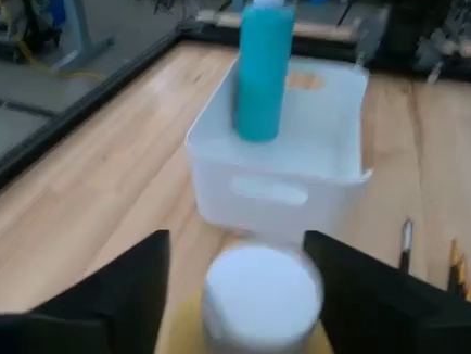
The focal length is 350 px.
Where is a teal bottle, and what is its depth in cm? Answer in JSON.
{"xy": [262, 70], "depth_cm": 34.0}
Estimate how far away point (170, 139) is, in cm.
41.1
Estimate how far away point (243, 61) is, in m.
0.346
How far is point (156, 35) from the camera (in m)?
3.096
